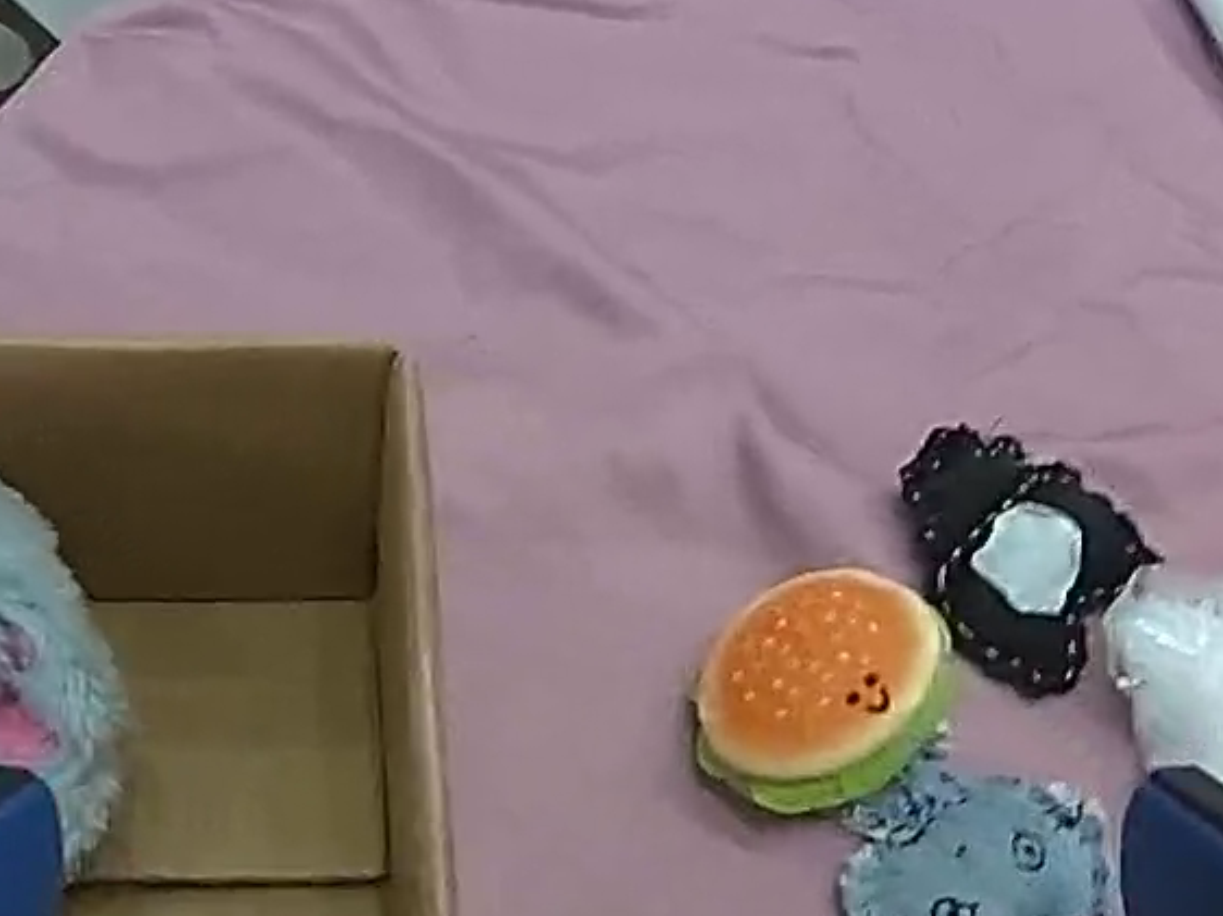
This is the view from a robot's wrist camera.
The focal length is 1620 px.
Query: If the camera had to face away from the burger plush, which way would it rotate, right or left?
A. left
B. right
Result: A. left
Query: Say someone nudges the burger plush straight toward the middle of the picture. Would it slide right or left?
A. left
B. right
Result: A. left
